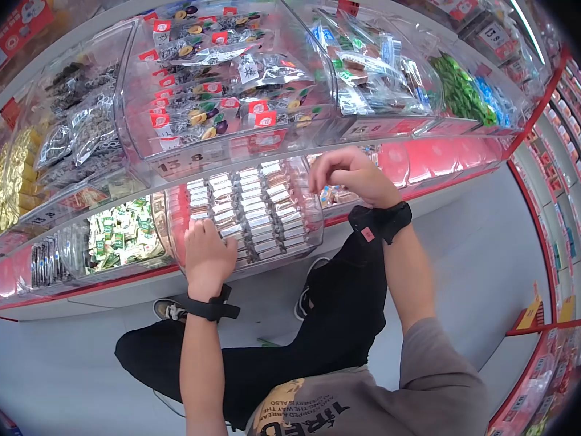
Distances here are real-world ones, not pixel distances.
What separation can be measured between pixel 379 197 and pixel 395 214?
3.5 centimetres

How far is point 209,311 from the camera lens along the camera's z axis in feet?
0.92

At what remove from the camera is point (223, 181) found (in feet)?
1.48

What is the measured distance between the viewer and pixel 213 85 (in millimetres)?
251

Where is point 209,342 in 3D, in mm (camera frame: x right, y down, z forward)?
(-114, 178, 268)

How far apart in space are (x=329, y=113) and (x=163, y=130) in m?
0.22

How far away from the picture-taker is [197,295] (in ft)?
0.94

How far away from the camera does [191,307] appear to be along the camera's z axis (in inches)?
11.04

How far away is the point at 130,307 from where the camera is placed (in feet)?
2.23

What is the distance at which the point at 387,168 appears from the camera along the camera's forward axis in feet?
1.77

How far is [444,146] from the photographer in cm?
68.1

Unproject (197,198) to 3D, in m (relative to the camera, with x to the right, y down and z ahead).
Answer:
(-0.203, -0.043, 0.459)

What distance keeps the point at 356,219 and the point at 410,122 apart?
209 millimetres

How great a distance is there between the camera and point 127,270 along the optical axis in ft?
1.13

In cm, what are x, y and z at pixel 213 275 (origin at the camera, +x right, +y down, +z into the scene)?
(-10.8, 8.2, 29.5)

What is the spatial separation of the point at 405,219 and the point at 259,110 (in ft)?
0.80

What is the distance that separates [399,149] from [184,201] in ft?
1.87
